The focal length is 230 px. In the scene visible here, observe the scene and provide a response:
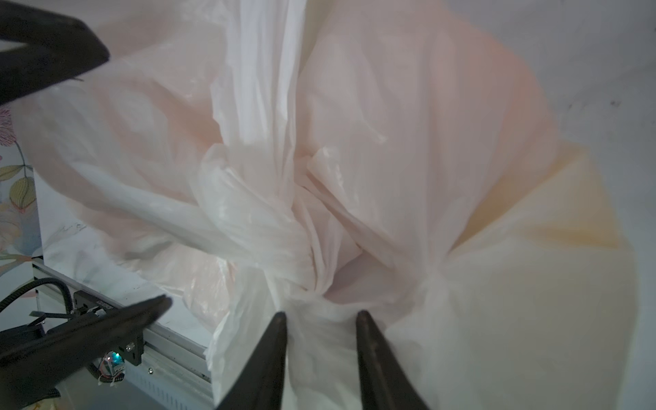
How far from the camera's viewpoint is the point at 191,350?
31.9cm

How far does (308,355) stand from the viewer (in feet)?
0.278

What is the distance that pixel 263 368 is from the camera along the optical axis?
0.065 meters

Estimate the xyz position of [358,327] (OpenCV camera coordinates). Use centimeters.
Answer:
(1.4, 4.6, 8.5)

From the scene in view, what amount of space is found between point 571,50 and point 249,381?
226 mm

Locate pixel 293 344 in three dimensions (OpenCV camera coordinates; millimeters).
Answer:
(-10, 53, 85)

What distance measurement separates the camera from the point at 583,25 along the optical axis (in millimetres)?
134

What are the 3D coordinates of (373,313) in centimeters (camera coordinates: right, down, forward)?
(1.9, 4.0, 8.3)

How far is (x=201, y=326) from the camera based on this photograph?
0.304 meters

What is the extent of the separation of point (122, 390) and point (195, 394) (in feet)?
0.684

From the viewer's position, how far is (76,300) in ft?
1.430

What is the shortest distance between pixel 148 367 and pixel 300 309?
44.8cm

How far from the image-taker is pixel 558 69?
5.53 inches

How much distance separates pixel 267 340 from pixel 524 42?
0.212m

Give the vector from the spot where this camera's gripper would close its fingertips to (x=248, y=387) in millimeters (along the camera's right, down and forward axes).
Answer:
(-17, -4, -35)

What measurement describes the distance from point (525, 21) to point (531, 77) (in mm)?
33

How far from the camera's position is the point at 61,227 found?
0.448m

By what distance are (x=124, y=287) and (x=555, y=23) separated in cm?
57.3

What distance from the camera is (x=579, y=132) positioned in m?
0.139
